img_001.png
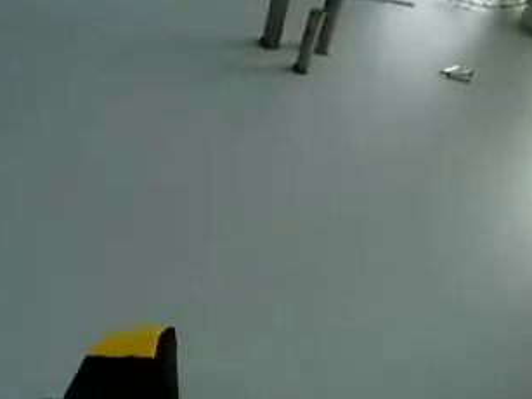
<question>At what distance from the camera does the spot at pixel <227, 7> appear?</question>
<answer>Around 41.5 centimeters</answer>
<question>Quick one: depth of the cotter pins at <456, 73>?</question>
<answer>Around 39.4 centimeters</answer>
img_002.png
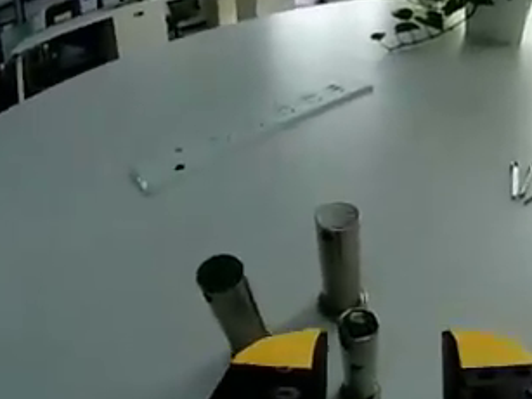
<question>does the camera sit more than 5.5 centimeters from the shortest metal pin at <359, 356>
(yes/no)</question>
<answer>Yes</answer>
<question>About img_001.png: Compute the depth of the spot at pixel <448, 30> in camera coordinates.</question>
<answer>Around 49.8 centimeters</answer>
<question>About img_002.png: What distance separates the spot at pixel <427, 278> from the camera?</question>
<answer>Around 19.4 centimeters</answer>
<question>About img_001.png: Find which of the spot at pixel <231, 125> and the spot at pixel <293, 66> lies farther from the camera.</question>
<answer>The spot at pixel <293, 66></answer>
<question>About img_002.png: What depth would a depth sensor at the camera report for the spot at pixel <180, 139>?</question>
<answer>Around 38.2 centimeters</answer>
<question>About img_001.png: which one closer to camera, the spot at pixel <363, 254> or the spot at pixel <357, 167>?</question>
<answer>The spot at pixel <363, 254></answer>
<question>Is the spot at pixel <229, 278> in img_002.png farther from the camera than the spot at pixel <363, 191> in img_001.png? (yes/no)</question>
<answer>No</answer>
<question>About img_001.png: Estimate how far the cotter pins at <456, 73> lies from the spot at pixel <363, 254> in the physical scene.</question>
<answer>Around 31.3 centimeters</answer>
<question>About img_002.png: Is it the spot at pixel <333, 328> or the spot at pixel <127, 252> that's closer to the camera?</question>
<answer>The spot at pixel <333, 328></answer>
